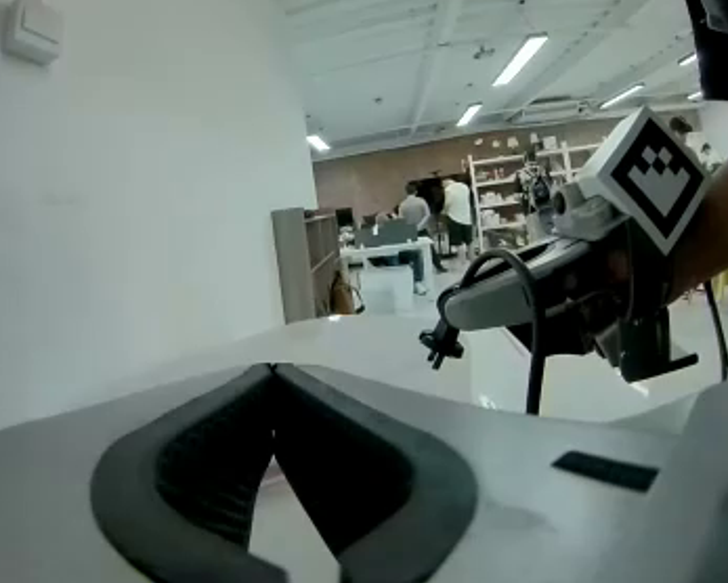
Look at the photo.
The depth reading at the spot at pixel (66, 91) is twenty-nine centimetres.
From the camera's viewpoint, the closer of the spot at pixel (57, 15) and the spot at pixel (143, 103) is the spot at pixel (57, 15).
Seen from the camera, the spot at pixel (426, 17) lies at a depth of two hundred thirty-seven centimetres.
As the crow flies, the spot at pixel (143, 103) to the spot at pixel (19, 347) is fifty-five centimetres.
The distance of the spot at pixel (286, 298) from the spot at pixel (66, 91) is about one hundred twelve centimetres.
